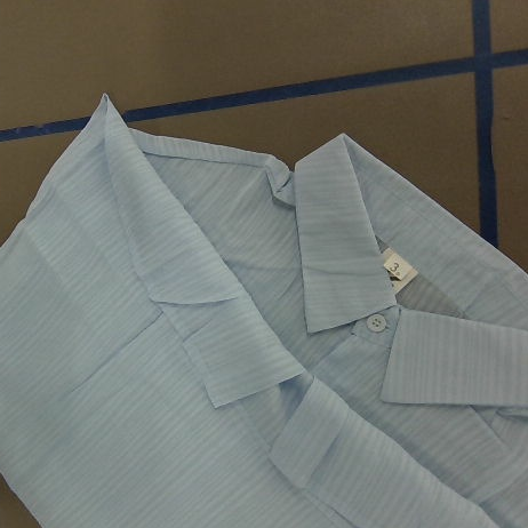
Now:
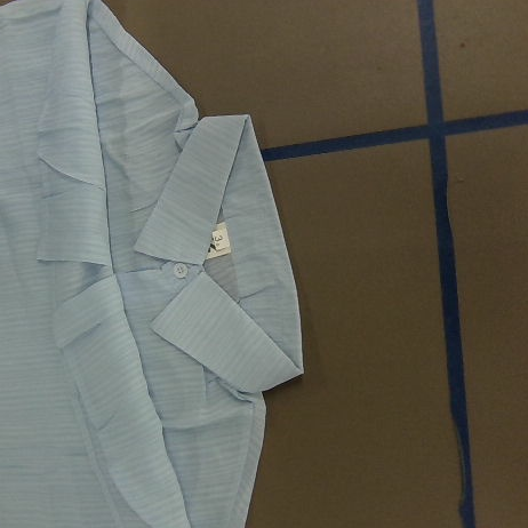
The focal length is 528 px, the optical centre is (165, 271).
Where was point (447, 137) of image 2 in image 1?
[494, 71]
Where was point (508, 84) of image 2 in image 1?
out of view
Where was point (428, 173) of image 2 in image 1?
[471, 110]
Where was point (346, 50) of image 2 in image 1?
out of view
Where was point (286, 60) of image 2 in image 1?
out of view
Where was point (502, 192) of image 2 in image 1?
out of view
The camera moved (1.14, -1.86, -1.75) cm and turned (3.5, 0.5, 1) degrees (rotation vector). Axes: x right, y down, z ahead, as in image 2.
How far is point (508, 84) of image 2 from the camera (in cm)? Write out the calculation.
Match in image 1: out of view, so can't triangulate
Depth by eye ~ 35.4 cm
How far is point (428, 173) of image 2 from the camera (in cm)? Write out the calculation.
Match in image 1: (471, 110)
Lens distortion: small
Without the rotation = (471, 110) rotated by (-3.5, -0.5, -1) degrees = (457, 140)
Shift in y = 140 - 173 = -33 px
Pixels from centre = 140 - 271 = -131 px
Depth = (focal length * move down - pixels from centre * move ahead) / shift = (528 * (-1.86) - (-131) * (-1.75)) / (-33) = (-982.08 - 229.25) / (-33) = -1211.33 / (-33) = 36.7 cm
